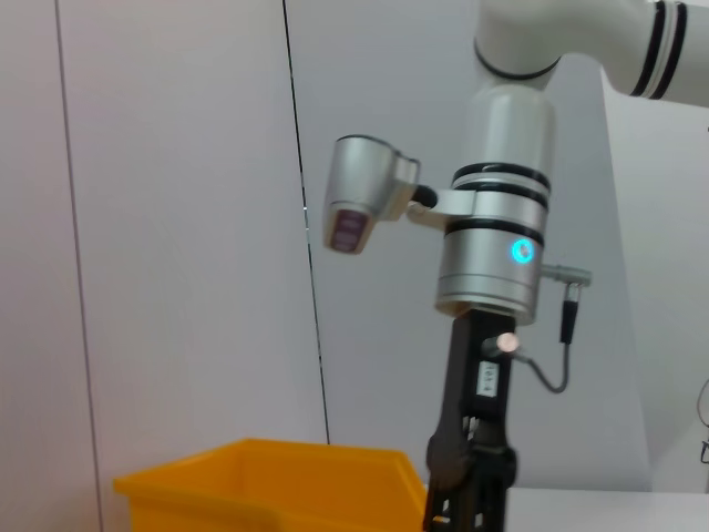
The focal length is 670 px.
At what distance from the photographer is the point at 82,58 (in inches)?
24.20

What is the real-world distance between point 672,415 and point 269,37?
187.7 cm

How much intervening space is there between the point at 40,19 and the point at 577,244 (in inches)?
23.53

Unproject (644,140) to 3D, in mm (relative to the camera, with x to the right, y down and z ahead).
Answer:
(949, -414, 2184)

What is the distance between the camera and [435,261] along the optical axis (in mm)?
861

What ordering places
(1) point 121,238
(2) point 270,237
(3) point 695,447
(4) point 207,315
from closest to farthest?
(1) point 121,238
(4) point 207,315
(2) point 270,237
(3) point 695,447

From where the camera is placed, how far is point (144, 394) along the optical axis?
627 mm

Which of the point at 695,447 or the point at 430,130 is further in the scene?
the point at 695,447

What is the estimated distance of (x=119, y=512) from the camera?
58.4cm

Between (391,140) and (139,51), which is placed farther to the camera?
(391,140)

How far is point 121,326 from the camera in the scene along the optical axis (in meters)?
0.612

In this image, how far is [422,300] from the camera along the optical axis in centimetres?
86.8

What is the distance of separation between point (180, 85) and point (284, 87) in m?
0.232

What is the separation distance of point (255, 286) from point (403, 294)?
19.7 centimetres

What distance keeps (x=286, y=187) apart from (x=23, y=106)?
40.0 cm

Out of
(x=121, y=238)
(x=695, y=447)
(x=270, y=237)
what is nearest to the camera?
(x=121, y=238)

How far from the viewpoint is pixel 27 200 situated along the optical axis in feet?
1.780

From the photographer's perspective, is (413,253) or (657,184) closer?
(413,253)

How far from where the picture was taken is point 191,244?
28.09 inches

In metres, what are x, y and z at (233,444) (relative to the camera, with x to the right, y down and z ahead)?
(-0.102, 0.157, 0.607)

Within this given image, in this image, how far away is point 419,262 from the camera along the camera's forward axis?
87.1 cm

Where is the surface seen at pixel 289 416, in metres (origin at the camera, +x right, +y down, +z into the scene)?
(-0.073, 0.184, 0.845)

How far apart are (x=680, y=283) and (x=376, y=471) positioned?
1922mm
